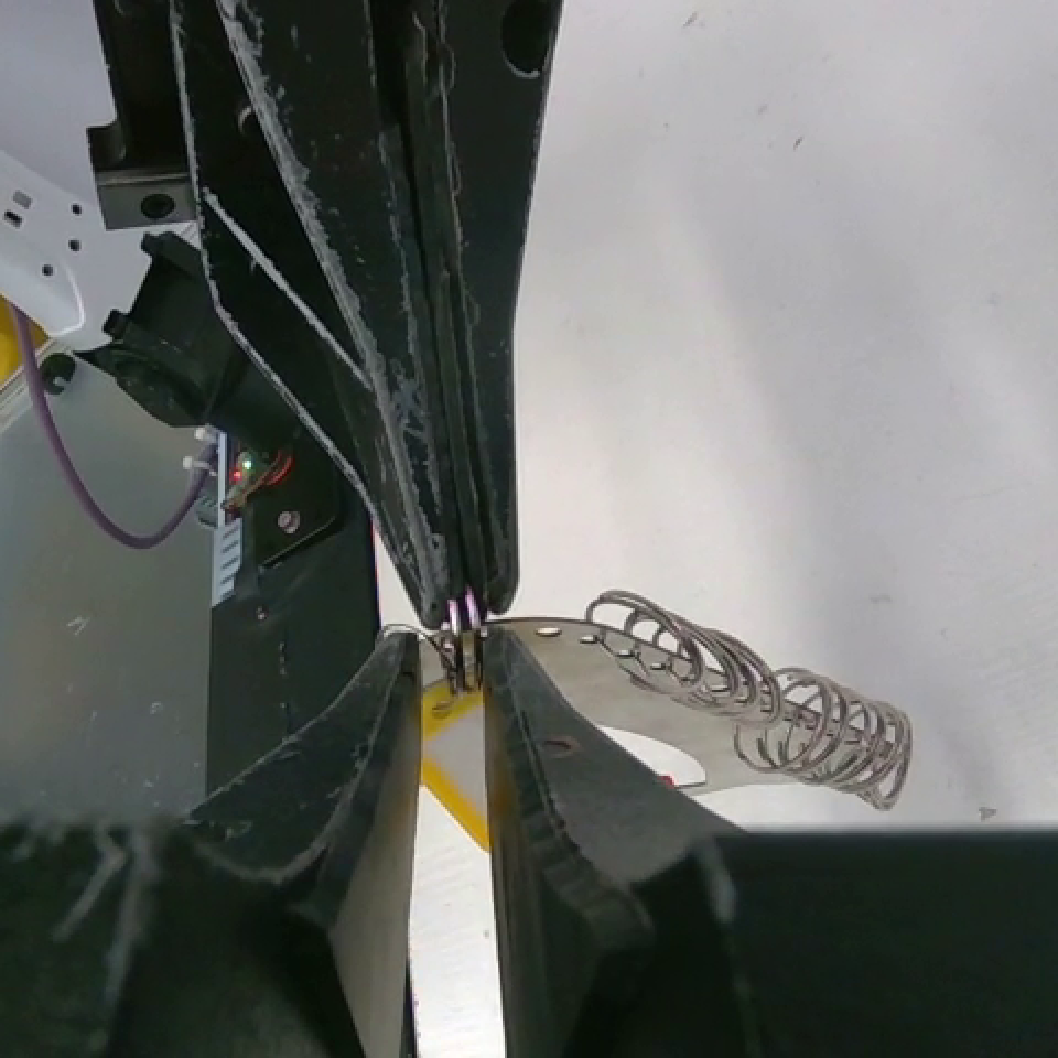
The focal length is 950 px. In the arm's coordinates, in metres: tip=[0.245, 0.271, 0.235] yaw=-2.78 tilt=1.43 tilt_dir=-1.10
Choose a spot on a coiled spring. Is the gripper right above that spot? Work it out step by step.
Coiled spring: at (759, 695)
Going straight down, the gripper lands at: (459, 655)
Error right in the image ~ 0.018 m
Error up in the image ~ 0.011 m (as if seen from straight overhead; perspective puts the point's pixel below the landing spot)
Image right, in the arm's axes = (cos(yaw), sin(yaw)) = (cos(-2.78), sin(-2.78)) = (-0.935, -0.354)
Image up, in the arm's axes = (-sin(yaw), cos(yaw)) = (0.354, -0.935)
Move = error right * image right + error up * image up = 0.018 * (-0.935, -0.354) + 0.011 * (0.354, -0.935) = (-0.013, -0.017) m
Target = tip + move = (0.245, 0.271) + (-0.013, -0.017) = (0.232, 0.254) m
Length of the move = sqrt((-0.013)**2 + (-0.017)**2) = 0.021 m
Lined up (within 0.02 m)? 0.021 >= 0.02, so no
